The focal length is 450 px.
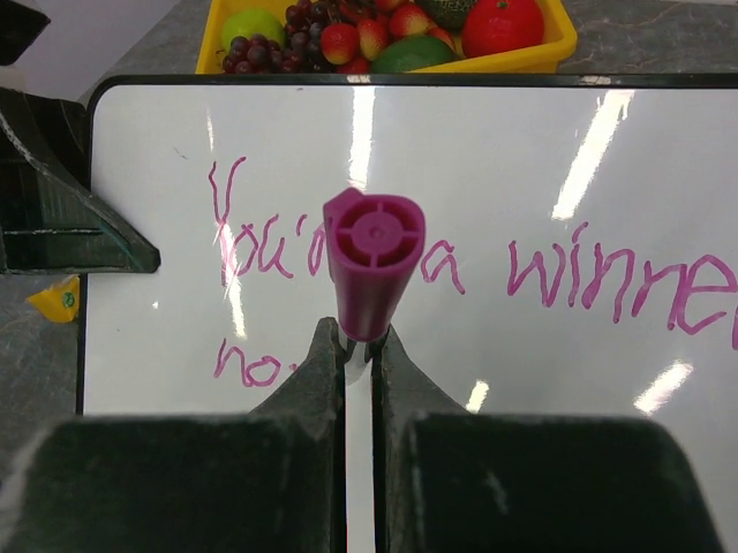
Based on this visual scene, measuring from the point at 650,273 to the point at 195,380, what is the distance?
0.23m

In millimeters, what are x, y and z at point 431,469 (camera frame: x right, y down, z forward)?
(5, 16, 37)

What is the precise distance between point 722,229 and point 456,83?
12.2cm

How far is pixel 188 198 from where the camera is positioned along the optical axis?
25.1 centimetres

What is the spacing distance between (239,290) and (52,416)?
26.3 centimetres

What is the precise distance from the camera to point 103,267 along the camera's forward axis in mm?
259

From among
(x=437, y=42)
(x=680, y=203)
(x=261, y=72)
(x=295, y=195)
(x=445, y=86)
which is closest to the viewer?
(x=680, y=203)

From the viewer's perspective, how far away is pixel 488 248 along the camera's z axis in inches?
7.86

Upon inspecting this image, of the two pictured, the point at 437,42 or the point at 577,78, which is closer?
the point at 577,78

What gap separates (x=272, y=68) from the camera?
1.529 feet

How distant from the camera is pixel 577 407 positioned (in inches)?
7.49

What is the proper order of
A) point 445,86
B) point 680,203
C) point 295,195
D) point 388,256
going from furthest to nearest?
point 295,195, point 445,86, point 680,203, point 388,256

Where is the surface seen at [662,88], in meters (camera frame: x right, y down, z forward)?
(0.115, -0.074, 0.174)

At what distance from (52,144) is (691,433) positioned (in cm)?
35.8

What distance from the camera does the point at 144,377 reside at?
0.27 m

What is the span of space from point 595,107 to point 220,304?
204mm

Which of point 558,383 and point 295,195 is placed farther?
point 295,195

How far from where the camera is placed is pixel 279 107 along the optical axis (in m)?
0.23

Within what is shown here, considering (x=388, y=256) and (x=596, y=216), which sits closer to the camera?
(x=388, y=256)

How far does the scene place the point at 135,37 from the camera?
0.70m

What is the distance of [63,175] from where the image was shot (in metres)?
0.25

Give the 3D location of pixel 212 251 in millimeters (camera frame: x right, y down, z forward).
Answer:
(-85, -14, 248)

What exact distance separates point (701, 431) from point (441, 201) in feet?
0.46
